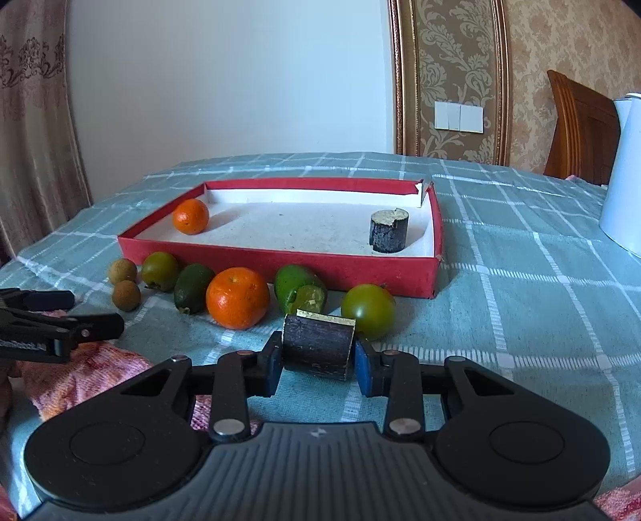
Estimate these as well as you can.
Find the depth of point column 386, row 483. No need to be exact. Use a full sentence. Point column 386, row 483 lies at roughly 0.04 m from the camera.
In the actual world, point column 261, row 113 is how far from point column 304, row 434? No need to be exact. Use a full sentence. Going straight from point column 261, row 113 to point column 304, row 434 covers 1.00 m.
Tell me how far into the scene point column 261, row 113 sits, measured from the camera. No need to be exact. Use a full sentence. In this image, the depth of point column 261, row 113 is roughly 0.87 m.
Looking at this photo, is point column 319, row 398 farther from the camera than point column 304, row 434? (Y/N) Y
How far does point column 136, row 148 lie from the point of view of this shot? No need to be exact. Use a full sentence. The picture puts point column 136, row 148 at a depth of 0.92 m.
